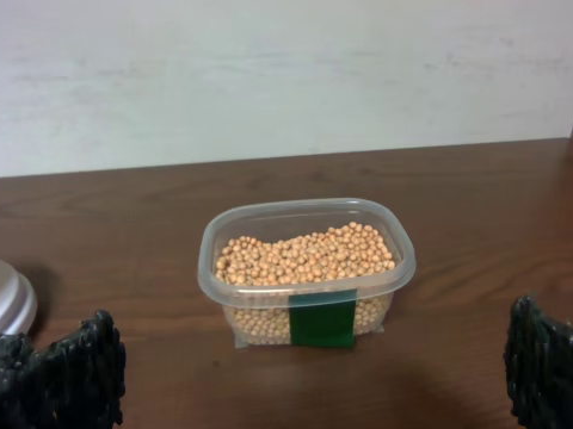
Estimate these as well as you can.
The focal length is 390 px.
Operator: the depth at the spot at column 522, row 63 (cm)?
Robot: The camera is 58.4 centimetres from the spot at column 522, row 63.
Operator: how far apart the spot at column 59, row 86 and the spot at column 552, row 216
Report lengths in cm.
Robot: approx 65.7 centimetres
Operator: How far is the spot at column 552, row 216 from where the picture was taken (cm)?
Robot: It's about 44.3 centimetres away.
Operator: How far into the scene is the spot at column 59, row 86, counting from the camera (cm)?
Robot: 53.8 centimetres or so.
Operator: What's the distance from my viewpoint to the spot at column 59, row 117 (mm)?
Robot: 559 millimetres, roughly.
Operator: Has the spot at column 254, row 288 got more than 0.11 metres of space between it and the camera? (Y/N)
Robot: Y
